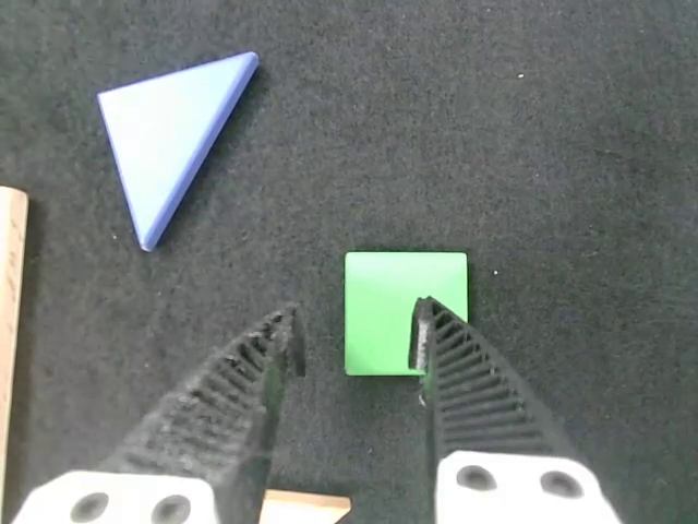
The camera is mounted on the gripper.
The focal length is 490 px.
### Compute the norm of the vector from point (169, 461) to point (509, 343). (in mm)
105 millimetres.

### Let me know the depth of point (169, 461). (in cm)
8 centimetres.

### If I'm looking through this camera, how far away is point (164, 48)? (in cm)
16 centimetres.

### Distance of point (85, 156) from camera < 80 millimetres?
No.

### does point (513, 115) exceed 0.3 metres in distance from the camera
No.

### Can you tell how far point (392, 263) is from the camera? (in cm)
14 centimetres.

